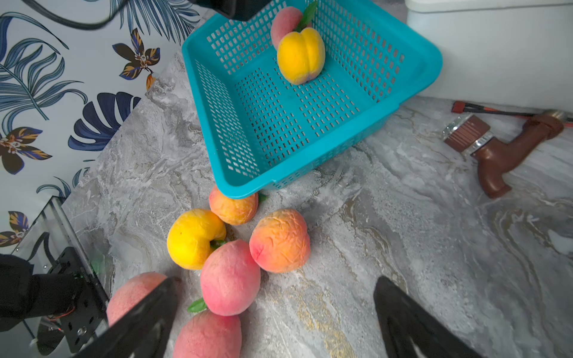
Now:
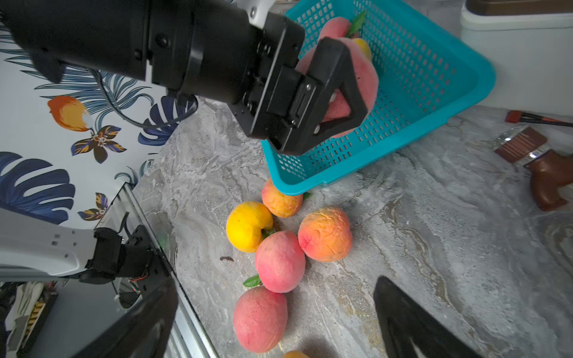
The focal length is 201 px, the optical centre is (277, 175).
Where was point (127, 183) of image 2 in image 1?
[55, 197]
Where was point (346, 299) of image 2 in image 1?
[307, 312]
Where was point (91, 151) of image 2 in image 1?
[1, 159]
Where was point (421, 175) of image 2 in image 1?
[378, 169]
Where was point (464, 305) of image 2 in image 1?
[426, 304]
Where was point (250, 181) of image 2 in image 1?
[202, 186]
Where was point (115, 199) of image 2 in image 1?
[39, 217]
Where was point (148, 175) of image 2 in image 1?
[82, 186]
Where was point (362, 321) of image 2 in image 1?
[324, 336]
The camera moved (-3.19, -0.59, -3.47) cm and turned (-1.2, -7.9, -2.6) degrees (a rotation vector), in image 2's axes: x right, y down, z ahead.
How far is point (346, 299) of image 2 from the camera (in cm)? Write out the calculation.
Match in image 1: (307, 312)
Lens distortion: small, but non-square pixels can throw off triangulation
Estimated depth ≈ 27.6 cm
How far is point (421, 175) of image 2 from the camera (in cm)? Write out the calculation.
Match in image 1: (378, 169)
Lens distortion: small
Without the rotation = (378, 169) rotated by (1.2, 7.9, 2.6) degrees = (416, 170)
Disparity in x = 416 − 421 = -5 px, too small to triangulate
Estimated depth ≈ 28.7 cm
